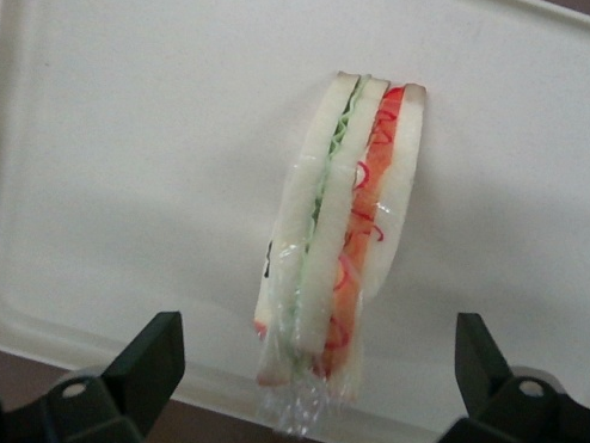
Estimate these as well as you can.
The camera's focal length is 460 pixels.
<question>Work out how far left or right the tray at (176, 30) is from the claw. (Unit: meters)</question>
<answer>My estimate is 0.080 meters left.</answer>
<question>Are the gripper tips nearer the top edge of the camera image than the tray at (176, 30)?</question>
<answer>No.</answer>
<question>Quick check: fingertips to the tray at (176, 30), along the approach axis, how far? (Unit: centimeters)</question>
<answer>About 9.1 centimeters.</answer>
